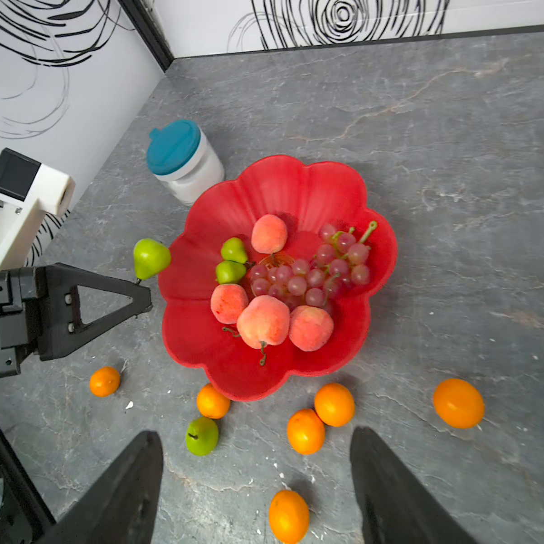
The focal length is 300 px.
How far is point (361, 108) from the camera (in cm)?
40.8
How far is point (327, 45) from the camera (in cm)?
51.9
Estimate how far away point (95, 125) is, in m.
0.653
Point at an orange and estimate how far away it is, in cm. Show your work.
Location: (459, 403)
Edge pixels: (443, 419), (474, 388)
Size in the image = √((474 − 443)² + (419 − 388)²) = 44 px
Actual size ≈ 3.1 cm
Depth = focal length × actual size / size in the image = 300 × 3.1 / 44 = 21.1 cm
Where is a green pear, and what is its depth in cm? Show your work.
Location: (150, 252)
Edge pixels: (134, 260), (170, 256)
Size in the image = √((170 − 134)² + (260 − 256)²) = 36 px
Actual size ≈ 3.0 cm
Depth = focal length × actual size / size in the image = 300 × 3.0 / 36 = 25.0 cm
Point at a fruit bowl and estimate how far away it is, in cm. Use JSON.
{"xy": [313, 195], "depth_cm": 34.7}
